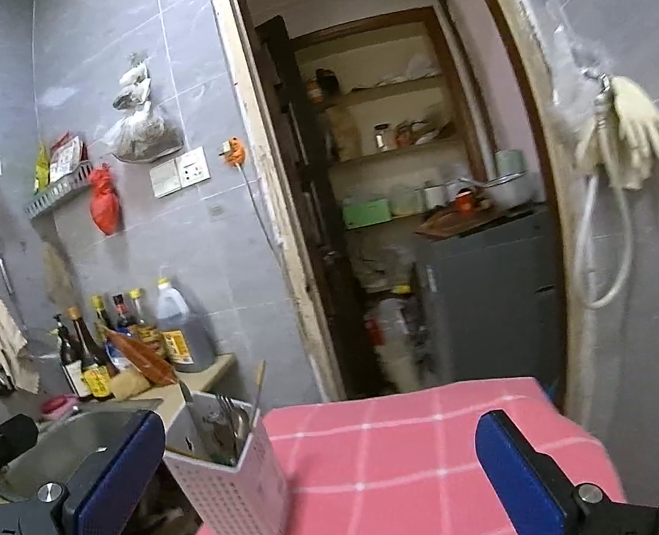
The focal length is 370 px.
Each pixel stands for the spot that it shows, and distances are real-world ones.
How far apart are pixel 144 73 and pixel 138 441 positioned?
100.8 centimetres

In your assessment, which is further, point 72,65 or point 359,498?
point 72,65

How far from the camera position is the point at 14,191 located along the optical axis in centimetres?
81.2

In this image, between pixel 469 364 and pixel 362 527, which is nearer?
pixel 362 527

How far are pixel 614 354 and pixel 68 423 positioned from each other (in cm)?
150.0

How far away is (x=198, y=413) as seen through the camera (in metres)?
0.375

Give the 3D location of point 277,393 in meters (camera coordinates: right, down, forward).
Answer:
(-0.141, 0.343, 0.964)

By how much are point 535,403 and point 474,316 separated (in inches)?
31.97

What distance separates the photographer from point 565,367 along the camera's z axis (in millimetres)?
888

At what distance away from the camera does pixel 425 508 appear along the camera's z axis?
32.4cm

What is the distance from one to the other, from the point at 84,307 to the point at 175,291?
43.1cm

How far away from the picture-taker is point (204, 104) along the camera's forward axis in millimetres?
827

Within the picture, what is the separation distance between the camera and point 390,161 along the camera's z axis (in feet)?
6.853

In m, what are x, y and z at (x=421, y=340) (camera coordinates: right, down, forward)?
(0.476, 0.371, 1.838)

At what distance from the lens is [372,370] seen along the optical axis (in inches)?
70.27

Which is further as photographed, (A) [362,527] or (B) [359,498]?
(B) [359,498]

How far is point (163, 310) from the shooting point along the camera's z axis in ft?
2.891

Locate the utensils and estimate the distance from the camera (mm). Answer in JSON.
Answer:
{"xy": [226, 428], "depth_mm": 370}
